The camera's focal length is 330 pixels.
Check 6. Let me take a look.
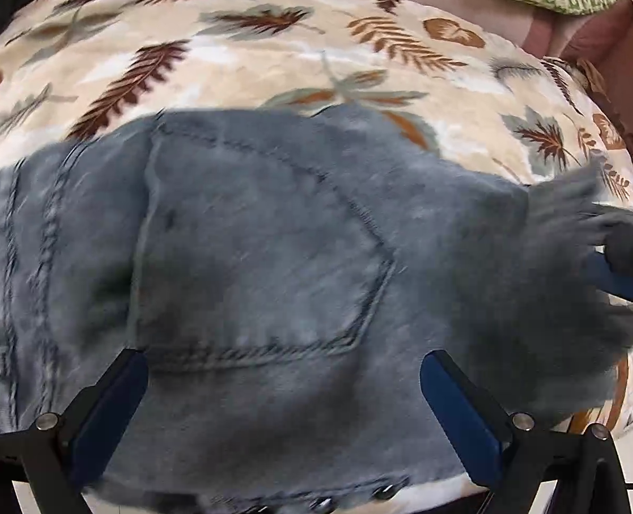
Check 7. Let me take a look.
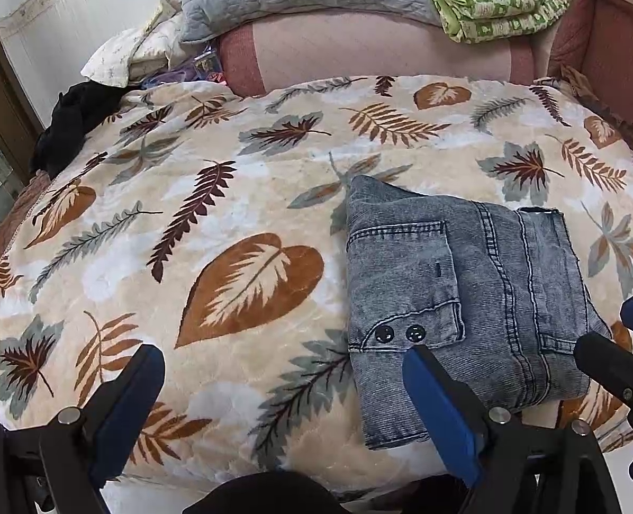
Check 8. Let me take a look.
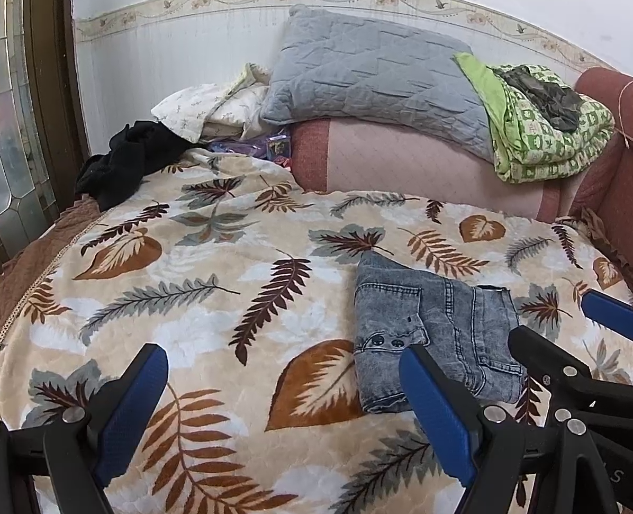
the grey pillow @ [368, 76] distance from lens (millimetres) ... 691
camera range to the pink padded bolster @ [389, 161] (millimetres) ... 772
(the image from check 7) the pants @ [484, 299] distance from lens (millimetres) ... 220
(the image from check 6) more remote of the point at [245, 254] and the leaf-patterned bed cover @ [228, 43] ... leaf-patterned bed cover @ [228, 43]
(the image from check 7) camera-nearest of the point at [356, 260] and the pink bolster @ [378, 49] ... point at [356, 260]
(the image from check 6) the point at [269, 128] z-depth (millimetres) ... 170
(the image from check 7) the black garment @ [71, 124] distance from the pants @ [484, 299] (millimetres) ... 882
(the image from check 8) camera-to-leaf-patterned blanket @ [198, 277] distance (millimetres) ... 470
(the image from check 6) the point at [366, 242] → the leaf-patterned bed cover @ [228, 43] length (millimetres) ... 267
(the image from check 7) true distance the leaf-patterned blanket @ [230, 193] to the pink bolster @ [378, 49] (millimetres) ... 503
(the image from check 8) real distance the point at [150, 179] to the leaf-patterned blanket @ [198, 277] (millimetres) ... 423
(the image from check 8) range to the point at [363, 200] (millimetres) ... 758
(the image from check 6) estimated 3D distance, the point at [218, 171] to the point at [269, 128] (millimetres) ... 46
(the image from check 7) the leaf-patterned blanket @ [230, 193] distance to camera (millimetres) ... 419
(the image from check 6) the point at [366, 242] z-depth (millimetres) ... 172
